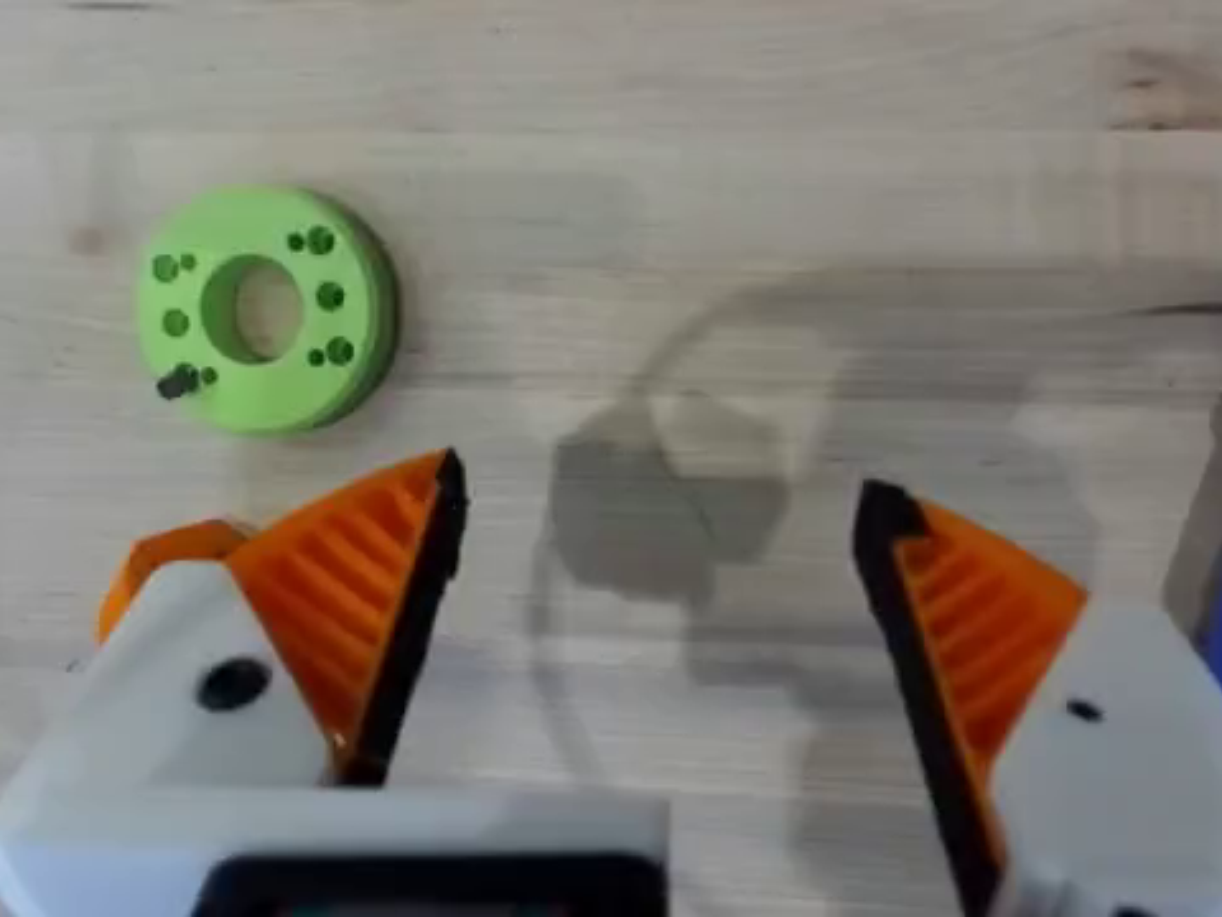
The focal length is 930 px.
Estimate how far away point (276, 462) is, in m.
0.346
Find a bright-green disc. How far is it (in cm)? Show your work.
Location: (245, 227)
Edges: (136, 309), (395, 309)
Span in the image = 395 - 136 = 259 px
Actual span ~ 9.1 cm
Distance = focal length * actual span / span in the image = 930 * 9.1 / 259 = 32.7 cm
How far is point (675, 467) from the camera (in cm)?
33.1
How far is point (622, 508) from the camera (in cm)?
33.4
